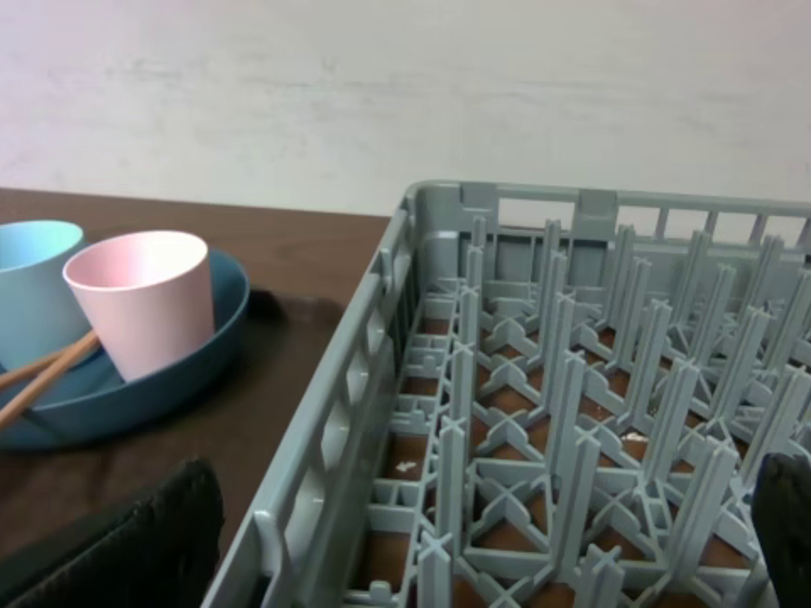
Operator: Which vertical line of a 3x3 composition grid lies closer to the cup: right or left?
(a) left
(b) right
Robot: (a)
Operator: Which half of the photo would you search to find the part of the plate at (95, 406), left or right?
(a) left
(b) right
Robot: (a)
